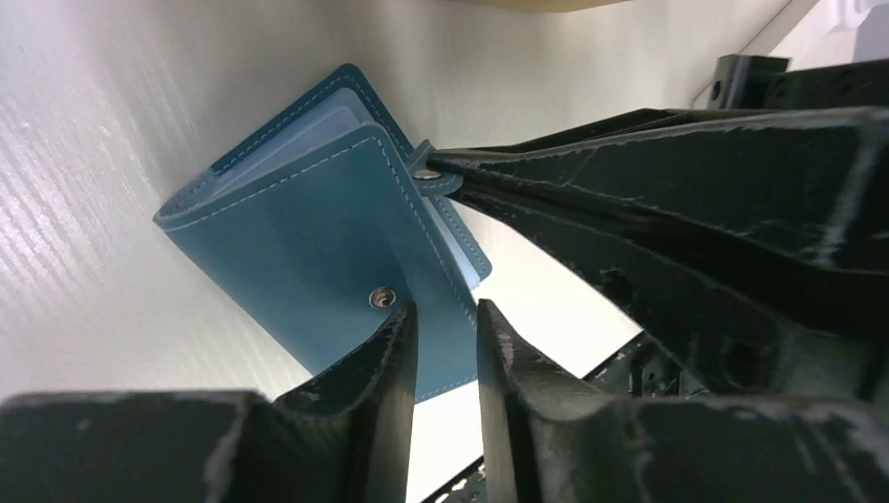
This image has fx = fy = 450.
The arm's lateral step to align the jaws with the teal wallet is 3.2 cm to the left.
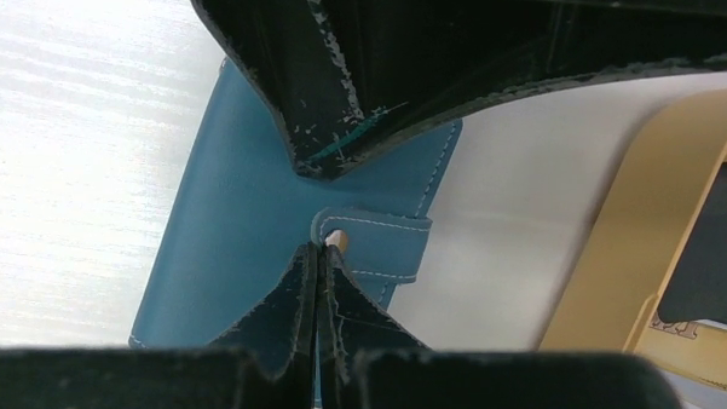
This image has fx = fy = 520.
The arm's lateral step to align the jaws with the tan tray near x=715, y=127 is 12.0 cm to the right.
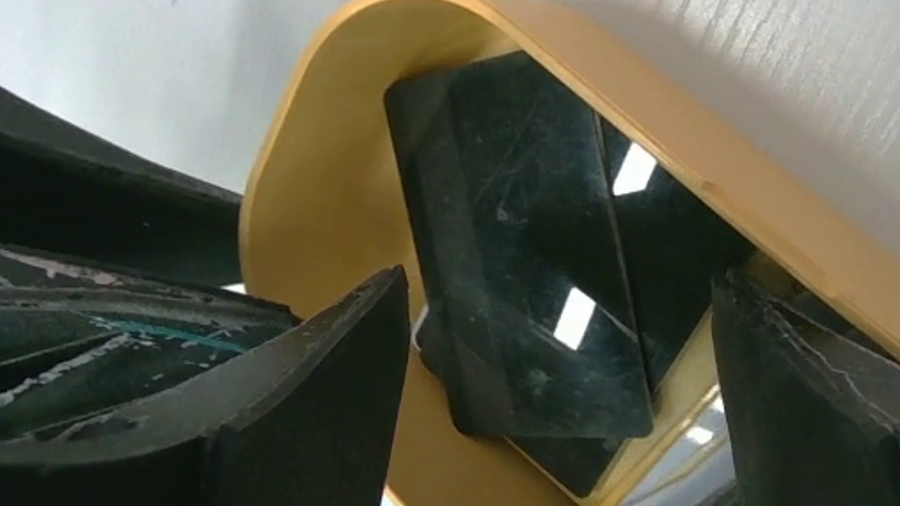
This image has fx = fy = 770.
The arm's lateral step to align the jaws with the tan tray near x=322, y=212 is 5.7 cm to the left.
